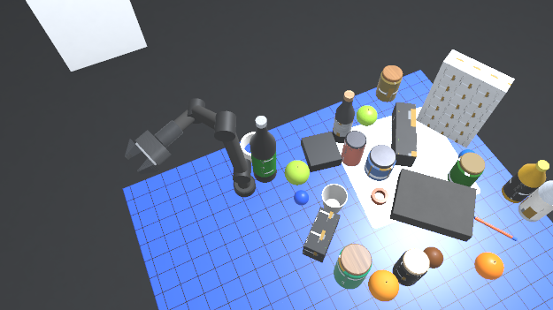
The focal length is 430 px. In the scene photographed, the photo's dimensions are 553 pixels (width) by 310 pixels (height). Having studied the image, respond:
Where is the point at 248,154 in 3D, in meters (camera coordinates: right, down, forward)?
(-0.090, -0.003, 1.366)

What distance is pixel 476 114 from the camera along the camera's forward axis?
128.3cm

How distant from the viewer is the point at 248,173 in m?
1.24

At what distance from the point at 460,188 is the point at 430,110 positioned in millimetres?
270

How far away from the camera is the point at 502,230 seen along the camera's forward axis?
1.27 meters

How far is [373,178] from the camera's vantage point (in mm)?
1356

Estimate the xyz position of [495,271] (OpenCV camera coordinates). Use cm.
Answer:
(58.4, 31.1, 116.3)

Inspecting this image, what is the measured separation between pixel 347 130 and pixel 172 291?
27.92 inches

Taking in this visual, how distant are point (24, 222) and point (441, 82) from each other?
2178 millimetres

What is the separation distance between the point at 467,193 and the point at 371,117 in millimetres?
374

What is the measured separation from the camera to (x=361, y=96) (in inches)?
60.33

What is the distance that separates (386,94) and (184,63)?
1.73 m

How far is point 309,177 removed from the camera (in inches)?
54.14

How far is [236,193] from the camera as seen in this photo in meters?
1.34

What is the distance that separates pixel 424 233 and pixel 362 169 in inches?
10.55

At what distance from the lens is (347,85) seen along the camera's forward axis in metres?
2.72

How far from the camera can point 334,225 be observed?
1.22 m

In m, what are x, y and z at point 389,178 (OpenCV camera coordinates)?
(0.361, 0.075, 1.370)
